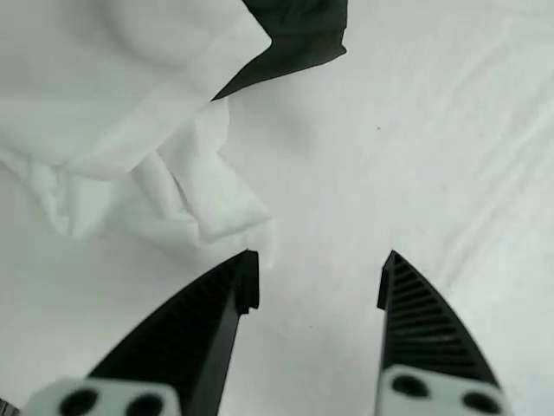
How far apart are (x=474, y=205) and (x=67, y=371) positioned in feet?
0.72

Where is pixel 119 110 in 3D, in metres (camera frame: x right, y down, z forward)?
(-0.058, -0.036, 0.145)

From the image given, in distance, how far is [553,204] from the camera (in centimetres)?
16.7

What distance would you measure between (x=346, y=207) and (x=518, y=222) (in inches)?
2.90

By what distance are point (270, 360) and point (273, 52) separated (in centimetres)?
14.3

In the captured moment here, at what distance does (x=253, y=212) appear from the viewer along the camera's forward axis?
6.98 inches

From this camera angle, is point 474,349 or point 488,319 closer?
point 474,349

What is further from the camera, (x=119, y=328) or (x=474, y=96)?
(x=119, y=328)

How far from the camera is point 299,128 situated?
172 mm

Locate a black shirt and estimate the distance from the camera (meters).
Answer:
(299, 30), 0.147 meters

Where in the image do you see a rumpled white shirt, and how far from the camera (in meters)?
[131,113], 0.147 meters

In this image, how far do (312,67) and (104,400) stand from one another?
0.464 feet

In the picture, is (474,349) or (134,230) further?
(134,230)

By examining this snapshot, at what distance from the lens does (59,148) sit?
147 mm

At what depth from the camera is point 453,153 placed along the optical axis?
0.17 meters

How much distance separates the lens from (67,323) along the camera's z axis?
204mm

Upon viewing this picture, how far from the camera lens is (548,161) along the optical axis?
16.4cm

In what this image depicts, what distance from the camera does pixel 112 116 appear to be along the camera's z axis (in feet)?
0.48

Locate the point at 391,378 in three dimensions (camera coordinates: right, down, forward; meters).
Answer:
(0.022, 0.033, 0.076)
